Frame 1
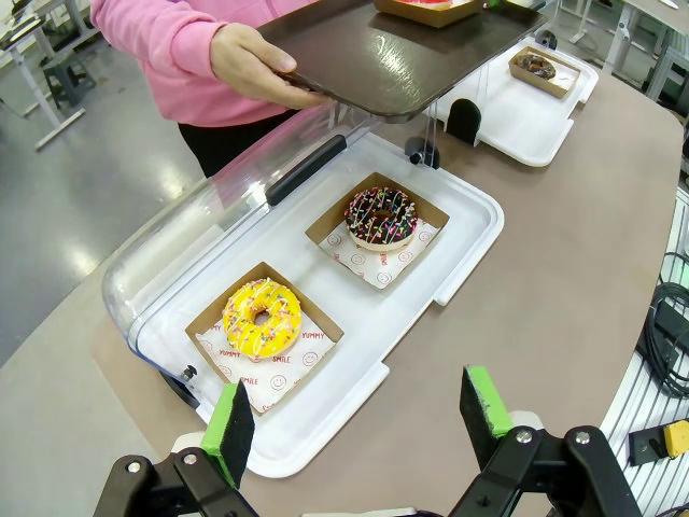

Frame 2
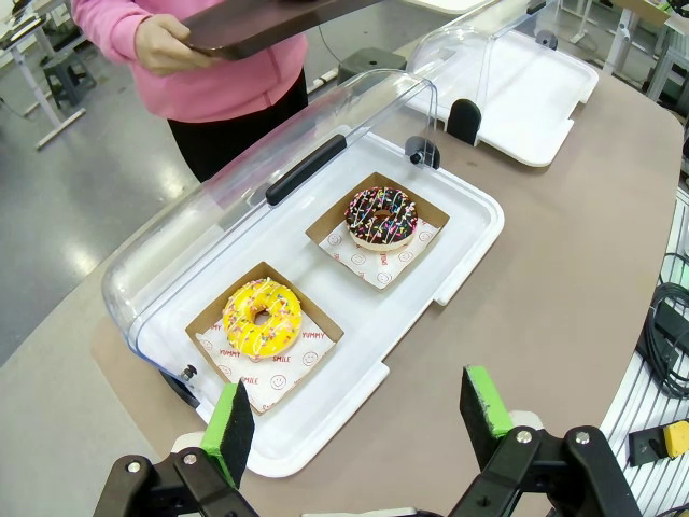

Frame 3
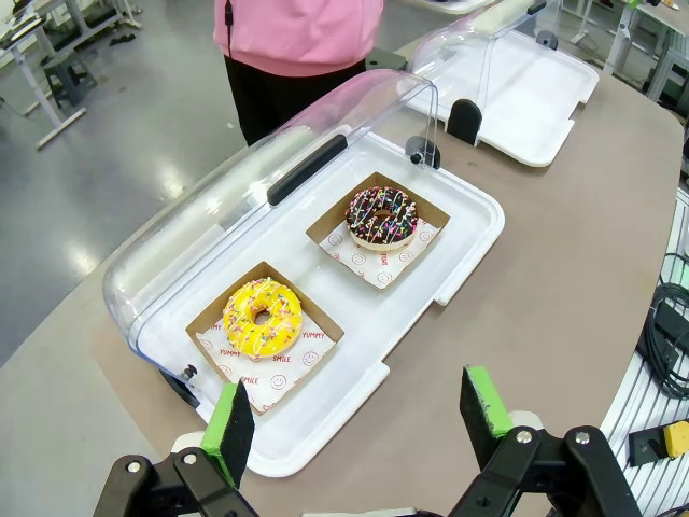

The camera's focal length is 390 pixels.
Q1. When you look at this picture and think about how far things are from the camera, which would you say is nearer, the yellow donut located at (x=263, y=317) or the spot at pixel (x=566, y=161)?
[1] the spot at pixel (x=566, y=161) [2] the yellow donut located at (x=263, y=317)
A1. 2

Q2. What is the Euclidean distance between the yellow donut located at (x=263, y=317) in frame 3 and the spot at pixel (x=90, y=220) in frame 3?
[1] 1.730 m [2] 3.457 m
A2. 1

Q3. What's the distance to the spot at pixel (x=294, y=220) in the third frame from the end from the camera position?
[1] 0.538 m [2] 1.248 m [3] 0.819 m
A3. 1

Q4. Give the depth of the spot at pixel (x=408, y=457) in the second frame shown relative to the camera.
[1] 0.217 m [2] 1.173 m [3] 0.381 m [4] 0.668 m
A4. 3

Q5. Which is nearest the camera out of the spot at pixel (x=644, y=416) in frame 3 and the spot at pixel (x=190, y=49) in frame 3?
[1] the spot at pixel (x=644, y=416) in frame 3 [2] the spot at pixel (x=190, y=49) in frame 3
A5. 1

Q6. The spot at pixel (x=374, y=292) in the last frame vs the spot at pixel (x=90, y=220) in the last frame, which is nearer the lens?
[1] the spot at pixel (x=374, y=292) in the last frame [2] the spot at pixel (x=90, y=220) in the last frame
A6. 1

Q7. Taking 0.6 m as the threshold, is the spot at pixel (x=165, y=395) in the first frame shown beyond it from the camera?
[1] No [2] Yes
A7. 1

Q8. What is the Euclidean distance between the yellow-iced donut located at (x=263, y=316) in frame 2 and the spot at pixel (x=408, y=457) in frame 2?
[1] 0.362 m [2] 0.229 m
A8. 2

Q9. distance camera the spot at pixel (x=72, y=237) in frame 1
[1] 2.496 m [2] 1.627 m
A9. 2

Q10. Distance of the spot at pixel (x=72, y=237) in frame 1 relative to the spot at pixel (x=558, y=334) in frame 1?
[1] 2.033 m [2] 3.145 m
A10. 1

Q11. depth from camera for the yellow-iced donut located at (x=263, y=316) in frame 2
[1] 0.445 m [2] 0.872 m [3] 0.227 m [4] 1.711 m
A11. 1

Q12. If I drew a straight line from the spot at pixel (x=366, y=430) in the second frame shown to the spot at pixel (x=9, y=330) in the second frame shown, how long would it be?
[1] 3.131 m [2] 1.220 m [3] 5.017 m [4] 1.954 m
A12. 4

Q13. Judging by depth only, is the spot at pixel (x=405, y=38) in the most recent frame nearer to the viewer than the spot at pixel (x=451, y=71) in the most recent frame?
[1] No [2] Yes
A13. 1

